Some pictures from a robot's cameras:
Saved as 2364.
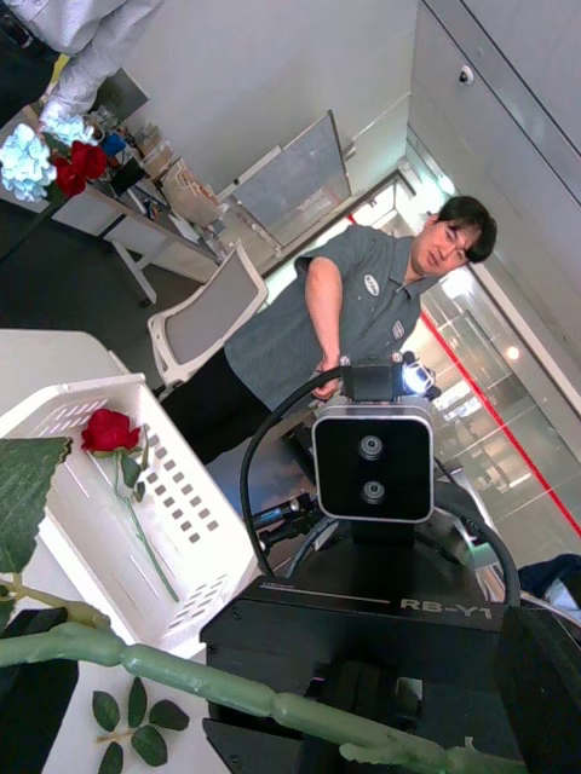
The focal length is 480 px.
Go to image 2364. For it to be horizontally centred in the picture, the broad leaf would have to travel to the right.
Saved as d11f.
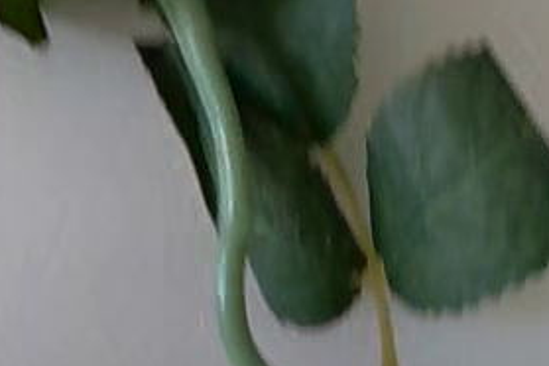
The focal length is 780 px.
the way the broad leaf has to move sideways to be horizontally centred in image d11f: left.
